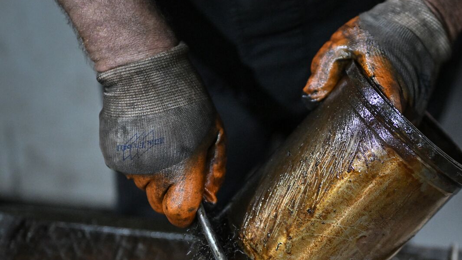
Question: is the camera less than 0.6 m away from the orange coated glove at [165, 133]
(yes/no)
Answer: no

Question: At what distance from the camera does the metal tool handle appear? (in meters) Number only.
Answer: 0.726

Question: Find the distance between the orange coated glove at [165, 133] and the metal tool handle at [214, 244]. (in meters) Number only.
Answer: 0.111

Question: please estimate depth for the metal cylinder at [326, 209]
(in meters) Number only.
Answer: 0.701

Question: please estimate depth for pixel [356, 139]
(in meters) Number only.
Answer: 0.687

